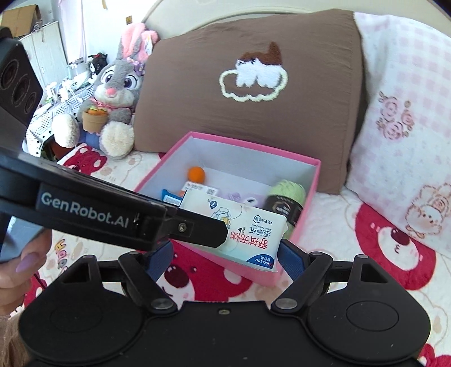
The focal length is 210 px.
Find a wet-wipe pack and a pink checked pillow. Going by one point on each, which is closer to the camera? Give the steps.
Wet-wipe pack: at (256, 231), depth ≈ 13.7 cm
Pink checked pillow: at (400, 174), depth ≈ 26.9 cm
Compare the depths: 13.7 < 26.9
Closer: wet-wipe pack
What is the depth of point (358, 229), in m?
0.34
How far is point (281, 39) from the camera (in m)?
0.29
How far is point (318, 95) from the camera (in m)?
0.29
